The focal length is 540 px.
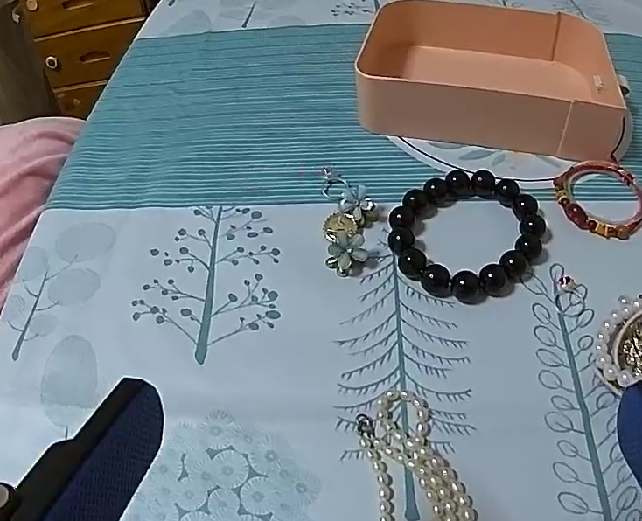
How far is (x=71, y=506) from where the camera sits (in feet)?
0.25

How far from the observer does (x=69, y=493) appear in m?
0.08

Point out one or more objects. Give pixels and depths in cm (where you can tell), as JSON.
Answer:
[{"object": "flower brooch", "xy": [346, 230], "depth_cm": 30.0}, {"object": "tree-print cloth", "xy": [213, 304], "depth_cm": 28.5}, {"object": "pearl necklace", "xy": [432, 514]}, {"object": "small ring", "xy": [568, 287]}, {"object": "empty pink box", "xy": [480, 77]}, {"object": "red cord bracelet", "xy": [603, 212]}]

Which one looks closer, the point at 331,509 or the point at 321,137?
the point at 331,509

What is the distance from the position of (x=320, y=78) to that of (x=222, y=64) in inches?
3.65

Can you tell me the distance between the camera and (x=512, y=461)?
216mm

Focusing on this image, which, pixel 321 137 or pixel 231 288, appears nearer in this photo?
pixel 231 288

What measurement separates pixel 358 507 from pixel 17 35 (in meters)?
1.42

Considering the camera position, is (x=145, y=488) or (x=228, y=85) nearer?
(x=145, y=488)

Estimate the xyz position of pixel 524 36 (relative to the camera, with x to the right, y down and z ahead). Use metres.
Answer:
(0.163, -0.184, 0.390)

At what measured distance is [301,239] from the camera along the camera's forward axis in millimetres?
306

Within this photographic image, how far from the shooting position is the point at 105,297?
29.4 centimetres

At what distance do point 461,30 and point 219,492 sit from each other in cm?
37.8

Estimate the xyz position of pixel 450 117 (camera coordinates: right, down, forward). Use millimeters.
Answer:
(82, -92, 331)

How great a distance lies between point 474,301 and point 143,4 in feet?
3.68

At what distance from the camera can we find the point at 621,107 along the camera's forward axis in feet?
0.93

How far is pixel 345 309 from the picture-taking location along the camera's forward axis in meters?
0.28

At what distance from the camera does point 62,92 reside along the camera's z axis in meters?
1.26
